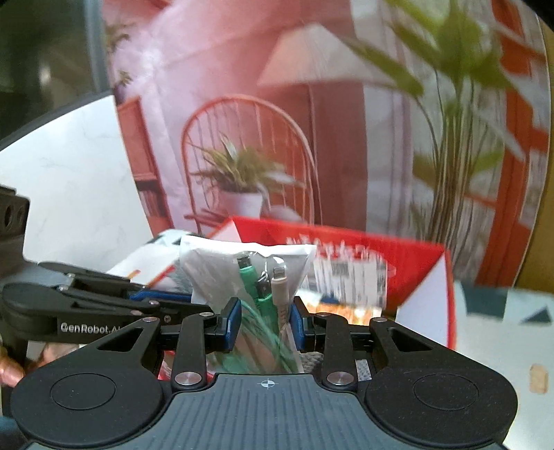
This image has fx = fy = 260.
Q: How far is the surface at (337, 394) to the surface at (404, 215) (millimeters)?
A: 541 mm
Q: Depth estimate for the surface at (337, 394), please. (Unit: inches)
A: 2.0 in
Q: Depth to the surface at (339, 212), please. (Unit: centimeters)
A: 59.0 cm
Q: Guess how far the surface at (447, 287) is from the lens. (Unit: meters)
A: 0.215 m
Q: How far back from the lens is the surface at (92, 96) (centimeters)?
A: 93.9 cm
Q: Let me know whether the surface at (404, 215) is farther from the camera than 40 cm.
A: yes
